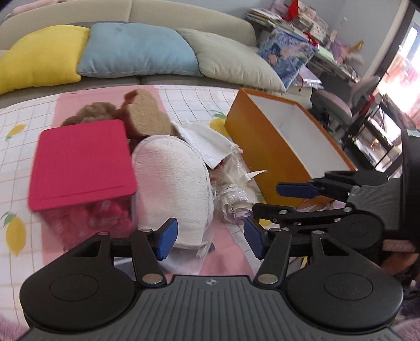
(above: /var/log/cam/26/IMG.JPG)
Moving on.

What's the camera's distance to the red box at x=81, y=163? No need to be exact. 171 millimetres
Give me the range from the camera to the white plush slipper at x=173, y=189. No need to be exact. 259 millimetres
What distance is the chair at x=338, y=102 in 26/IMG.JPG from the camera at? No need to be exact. 1402 millimetres
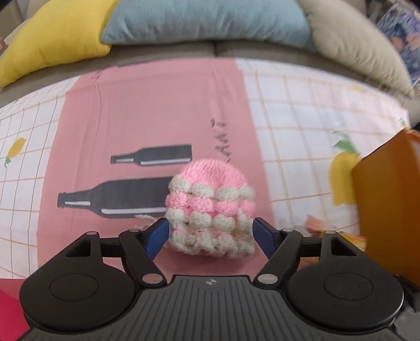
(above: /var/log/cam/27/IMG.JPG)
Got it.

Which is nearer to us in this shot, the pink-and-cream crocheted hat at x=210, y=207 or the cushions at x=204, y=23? the pink-and-cream crocheted hat
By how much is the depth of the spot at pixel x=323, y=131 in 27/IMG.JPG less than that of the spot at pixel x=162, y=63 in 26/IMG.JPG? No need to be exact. 298 millimetres
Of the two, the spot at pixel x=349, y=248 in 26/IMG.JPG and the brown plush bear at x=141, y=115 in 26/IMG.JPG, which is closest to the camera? the spot at pixel x=349, y=248 in 26/IMG.JPG
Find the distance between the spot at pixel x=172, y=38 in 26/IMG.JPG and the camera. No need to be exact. 610 millimetres
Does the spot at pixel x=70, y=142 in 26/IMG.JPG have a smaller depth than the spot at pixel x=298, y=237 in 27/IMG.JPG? no
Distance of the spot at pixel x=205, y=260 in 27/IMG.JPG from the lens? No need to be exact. 182 millimetres
